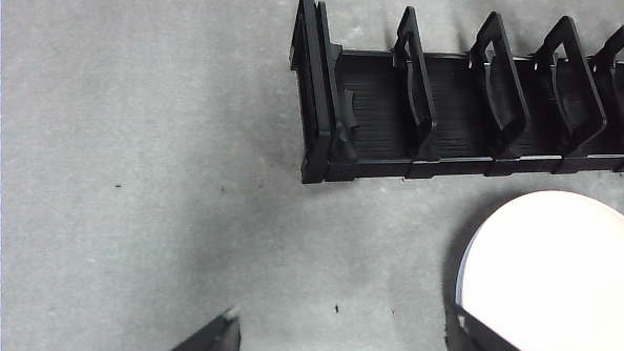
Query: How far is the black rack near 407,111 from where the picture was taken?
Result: It's about 40.4 cm away.
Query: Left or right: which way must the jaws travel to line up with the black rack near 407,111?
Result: right
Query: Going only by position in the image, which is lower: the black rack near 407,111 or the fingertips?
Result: The fingertips are lower in the image.
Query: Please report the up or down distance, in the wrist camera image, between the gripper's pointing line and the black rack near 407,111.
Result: Go 0.5 cm up.
